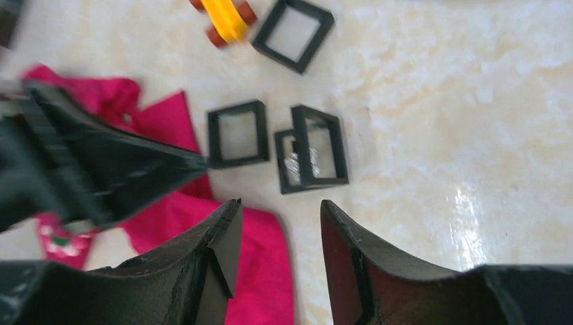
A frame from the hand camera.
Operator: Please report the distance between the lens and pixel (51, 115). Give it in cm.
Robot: approximately 17.0 centimetres
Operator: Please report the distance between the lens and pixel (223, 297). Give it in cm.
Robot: approximately 9.7 centimetres
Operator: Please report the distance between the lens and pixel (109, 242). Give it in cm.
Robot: approximately 40.2 centimetres
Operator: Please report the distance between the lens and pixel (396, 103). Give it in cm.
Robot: approximately 29.3 centimetres
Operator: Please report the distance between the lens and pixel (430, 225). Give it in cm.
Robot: approximately 27.2 centimetres
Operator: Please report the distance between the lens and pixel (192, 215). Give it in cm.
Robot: approximately 31.7 centimetres
